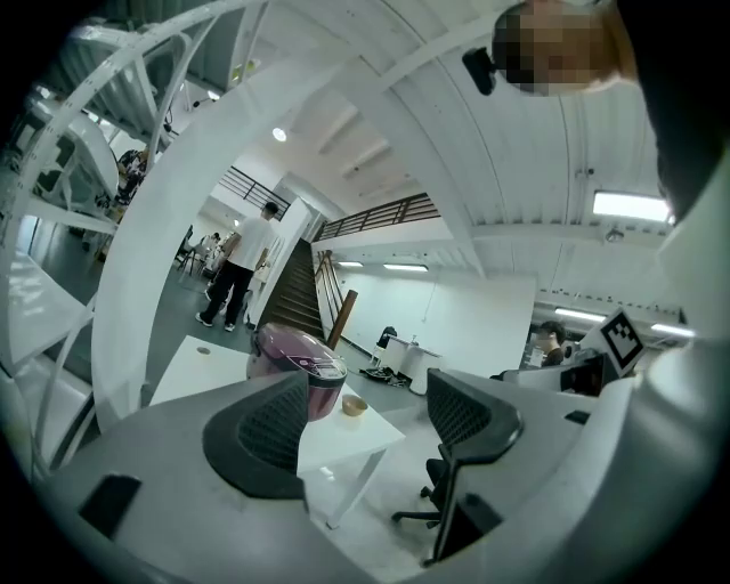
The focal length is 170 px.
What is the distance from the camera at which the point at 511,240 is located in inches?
69.02

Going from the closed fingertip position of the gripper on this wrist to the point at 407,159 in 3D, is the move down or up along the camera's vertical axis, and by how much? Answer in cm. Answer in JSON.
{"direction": "up", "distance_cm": 130.2}

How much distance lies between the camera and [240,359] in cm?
61.2

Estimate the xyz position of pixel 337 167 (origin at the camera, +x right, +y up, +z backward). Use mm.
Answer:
(-1405, 5410, -6566)

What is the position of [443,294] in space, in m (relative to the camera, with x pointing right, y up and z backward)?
(1.542, -0.111, -3.401)

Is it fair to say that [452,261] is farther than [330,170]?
No

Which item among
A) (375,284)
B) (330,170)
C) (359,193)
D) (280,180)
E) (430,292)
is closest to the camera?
(430,292)

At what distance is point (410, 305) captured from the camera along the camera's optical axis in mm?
3848

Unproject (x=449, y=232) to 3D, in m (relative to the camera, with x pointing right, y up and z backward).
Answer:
(1.197, 0.851, -2.331)

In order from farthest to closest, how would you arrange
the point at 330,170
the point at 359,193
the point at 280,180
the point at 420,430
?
1. the point at 359,193
2. the point at 330,170
3. the point at 280,180
4. the point at 420,430

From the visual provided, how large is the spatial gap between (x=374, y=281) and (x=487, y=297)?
9.847 feet

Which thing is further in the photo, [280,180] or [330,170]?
[330,170]

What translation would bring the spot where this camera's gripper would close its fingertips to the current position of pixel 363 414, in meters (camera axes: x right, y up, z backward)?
(-0.032, -0.480, -0.525)

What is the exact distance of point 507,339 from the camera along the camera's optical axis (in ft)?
7.486

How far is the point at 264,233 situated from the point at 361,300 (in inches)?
136.48

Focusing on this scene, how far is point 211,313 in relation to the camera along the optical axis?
64.35 inches

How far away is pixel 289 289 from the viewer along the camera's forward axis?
3648 millimetres

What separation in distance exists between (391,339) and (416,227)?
2.136 metres

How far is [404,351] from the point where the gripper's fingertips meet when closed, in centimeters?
327.3

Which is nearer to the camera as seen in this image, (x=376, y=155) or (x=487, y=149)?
(x=487, y=149)

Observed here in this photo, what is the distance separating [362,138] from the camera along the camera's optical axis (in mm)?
4776

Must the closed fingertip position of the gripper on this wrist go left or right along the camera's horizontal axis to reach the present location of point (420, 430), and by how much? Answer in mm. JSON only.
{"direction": "right", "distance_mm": 654}

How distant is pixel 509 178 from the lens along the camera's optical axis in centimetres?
125.7

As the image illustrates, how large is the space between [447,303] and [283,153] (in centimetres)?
773.1

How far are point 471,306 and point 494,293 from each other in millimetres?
476

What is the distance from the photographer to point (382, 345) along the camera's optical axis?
354.6 cm

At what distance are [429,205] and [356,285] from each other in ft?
10.679
